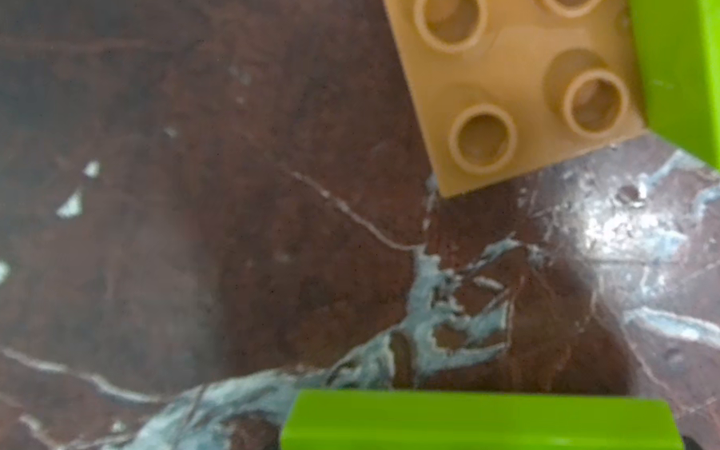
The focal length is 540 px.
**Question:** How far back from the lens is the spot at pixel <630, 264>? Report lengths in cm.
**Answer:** I'd say 9.1 cm.

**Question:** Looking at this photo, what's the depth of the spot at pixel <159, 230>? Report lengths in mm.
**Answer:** About 93 mm from the camera.

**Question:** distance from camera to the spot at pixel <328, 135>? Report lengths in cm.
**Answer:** Close to 8.5 cm.

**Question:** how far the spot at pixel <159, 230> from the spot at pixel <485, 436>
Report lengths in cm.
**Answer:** Looks like 5.9 cm.

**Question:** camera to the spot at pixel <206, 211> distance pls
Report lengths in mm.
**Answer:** It's 91 mm away.

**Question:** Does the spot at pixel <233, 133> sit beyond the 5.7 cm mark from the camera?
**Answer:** Yes

